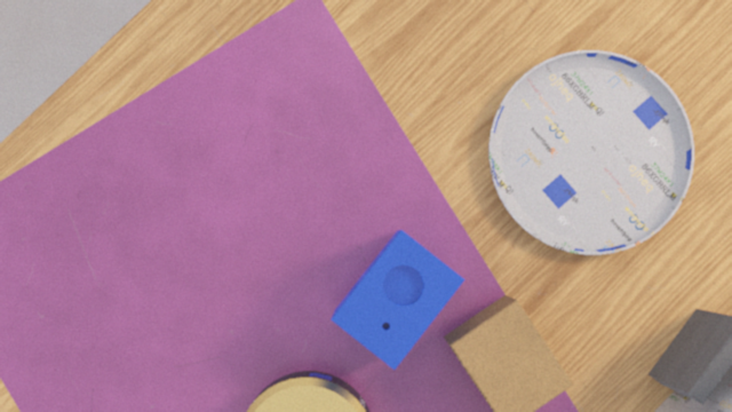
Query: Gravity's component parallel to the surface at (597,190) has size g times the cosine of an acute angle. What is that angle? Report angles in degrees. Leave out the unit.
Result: 90
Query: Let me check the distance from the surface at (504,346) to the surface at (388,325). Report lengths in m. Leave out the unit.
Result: 0.073
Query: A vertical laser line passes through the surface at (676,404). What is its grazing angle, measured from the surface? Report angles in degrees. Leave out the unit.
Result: 0
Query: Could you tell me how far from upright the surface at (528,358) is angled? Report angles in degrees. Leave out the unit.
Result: 90
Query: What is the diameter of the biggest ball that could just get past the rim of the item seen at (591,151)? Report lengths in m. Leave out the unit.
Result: 0.129
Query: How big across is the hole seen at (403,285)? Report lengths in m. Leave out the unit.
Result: 0.023
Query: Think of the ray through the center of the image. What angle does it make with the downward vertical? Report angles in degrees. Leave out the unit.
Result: 2
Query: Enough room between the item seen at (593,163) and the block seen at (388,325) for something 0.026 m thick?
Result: Yes
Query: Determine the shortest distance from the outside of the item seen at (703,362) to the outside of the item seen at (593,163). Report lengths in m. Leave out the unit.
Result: 0.057
